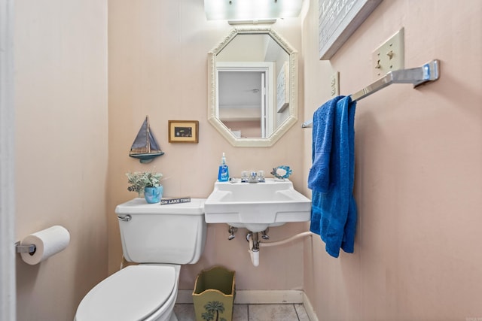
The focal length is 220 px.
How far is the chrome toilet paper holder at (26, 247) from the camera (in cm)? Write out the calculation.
Edges: (15, 246), (36, 247)
Physical size ≈ 8.0 cm
Size in the image = √((36 − 15)² + (247 − 246)²) = 21 px
Distance from the camera = focal length × physical size / size in the image = 220 × 8.0 / 21 = 83.8 cm
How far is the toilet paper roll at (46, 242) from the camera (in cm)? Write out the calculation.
Edges: (20, 257), (68, 231)
Physical size ≈ 20.9 cm
Size in the image = √((68 − 20)² + (257 − 231)²) = 55 px
Distance from the camera = focal length × physical size / size in the image = 220 × 20.9 / 55 = 83.6 cm
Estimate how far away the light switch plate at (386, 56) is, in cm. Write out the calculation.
Edges: (403, 27), (373, 79)
Physical size ≈ 16.7 cm
Size in the image = √((403 − 373)² + (79 − 27)²) = 60 px
Distance from the camera = focal length × physical size / size in the image = 220 × 16.7 / 60 = 61.2 cm
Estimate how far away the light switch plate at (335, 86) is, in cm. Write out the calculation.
Edges: (335, 72), (335, 96)
Physical size ≈ 10.6 cm
Size in the image = 96 − 72 = 24 px
Distance from the camera = focal length × physical size / size in the image = 220 × 10.6 / 24 = 97.2 cm
